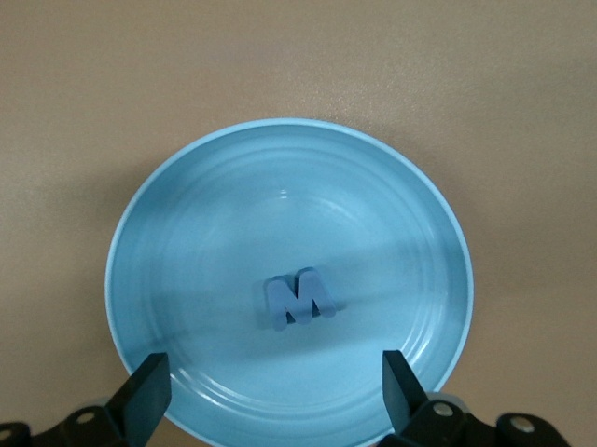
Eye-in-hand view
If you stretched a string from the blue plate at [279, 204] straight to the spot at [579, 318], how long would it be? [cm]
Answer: 19.5
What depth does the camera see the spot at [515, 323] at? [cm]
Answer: 21.9
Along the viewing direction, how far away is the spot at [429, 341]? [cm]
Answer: 20.7
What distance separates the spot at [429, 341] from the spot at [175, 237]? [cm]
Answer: 15.6
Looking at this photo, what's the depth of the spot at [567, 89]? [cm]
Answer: 19.3
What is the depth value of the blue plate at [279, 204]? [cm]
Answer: 20.1
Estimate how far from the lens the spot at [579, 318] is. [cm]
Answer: 21.8
